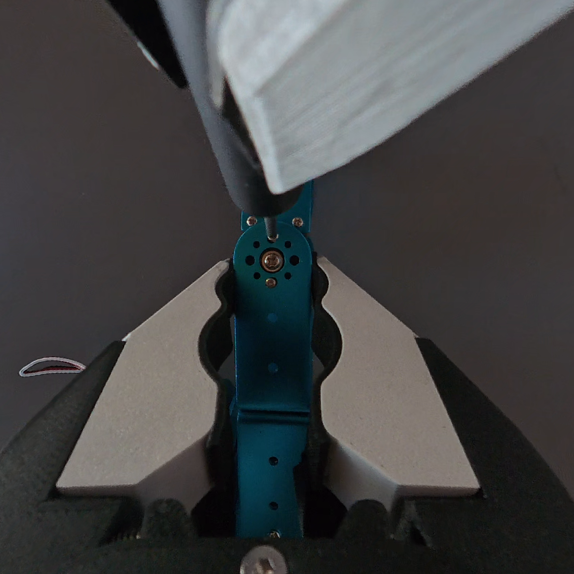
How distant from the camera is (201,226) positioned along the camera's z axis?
19.7 cm

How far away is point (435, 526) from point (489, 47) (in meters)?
0.06

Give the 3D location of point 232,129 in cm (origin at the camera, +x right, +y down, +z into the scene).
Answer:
(-0.7, -2.0, 5.0)

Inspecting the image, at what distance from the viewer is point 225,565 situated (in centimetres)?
5.0

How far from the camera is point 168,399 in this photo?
0.08 metres

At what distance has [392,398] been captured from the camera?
79 millimetres

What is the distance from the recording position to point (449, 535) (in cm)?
5.7

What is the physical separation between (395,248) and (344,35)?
0.555 feet

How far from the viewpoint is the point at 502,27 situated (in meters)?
0.03

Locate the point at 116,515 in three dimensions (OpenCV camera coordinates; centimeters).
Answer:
(-2.6, 3.5, 5.9)

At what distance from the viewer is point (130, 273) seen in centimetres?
20.7

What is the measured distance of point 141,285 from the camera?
0.684 ft

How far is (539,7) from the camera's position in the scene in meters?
0.02

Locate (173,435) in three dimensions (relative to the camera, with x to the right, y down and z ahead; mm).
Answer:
(-21, 27, 71)
